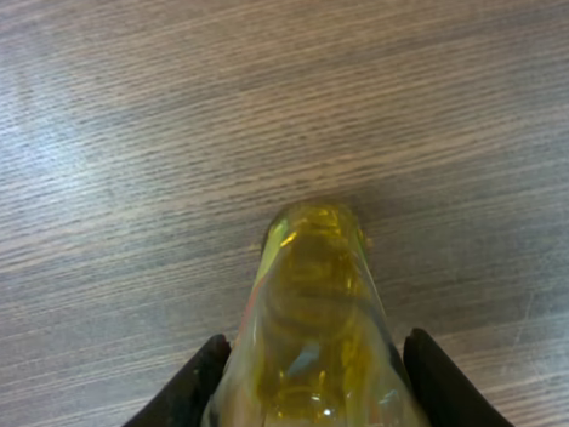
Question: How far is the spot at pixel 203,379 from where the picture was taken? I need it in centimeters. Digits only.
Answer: 7.7

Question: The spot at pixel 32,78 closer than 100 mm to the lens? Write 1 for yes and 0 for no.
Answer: 0

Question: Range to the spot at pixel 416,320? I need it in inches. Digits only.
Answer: 7.4

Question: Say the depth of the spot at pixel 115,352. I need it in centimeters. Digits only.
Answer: 20.5

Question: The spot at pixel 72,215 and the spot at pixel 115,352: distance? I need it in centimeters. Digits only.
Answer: 7.1

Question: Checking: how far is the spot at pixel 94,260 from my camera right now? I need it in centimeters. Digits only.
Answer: 19.7

